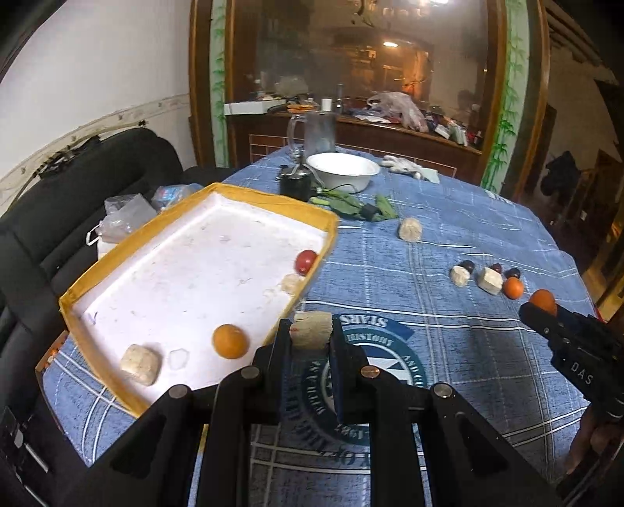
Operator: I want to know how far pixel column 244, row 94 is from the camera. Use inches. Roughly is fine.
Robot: around 39 in
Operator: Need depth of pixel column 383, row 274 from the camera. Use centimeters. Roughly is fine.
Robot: around 30 cm
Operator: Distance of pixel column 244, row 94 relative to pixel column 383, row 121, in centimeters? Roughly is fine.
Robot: around 71 cm
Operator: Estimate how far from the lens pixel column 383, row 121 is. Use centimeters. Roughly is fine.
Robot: around 85 cm
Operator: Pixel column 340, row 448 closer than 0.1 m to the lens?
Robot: no
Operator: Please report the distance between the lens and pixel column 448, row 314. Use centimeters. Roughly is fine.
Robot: around 25 cm
